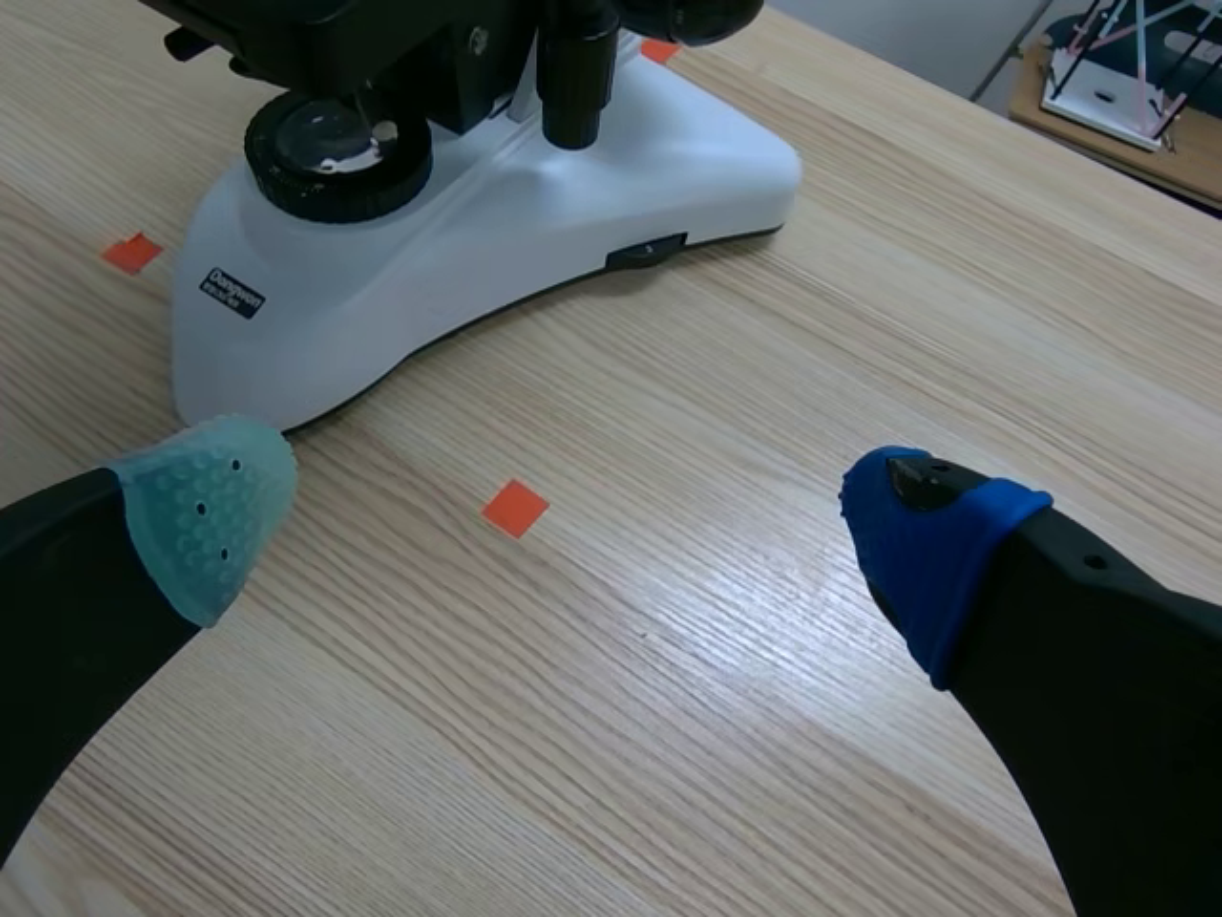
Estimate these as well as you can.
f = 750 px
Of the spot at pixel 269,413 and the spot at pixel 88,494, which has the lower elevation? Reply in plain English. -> Of the spot at pixel 269,413 and the spot at pixel 88,494, the spot at pixel 269,413 is lower.
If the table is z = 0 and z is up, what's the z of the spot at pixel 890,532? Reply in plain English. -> Measured up from the table, the spot at pixel 890,532 is at 7.4 inches.
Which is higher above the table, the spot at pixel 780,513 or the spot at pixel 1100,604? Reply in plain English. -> The one that's higher is the spot at pixel 1100,604.
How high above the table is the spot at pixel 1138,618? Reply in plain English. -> Measured up from the table, the spot at pixel 1138,618 is at 8.5 inches.
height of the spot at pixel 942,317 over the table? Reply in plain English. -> The spot at pixel 942,317 is 0.0 inches above the table.
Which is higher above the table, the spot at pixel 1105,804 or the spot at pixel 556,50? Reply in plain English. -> The one that's higher is the spot at pixel 1105,804.
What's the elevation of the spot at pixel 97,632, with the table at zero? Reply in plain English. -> Relative to the table, the height of the spot at pixel 97,632 is 7.4 inches.
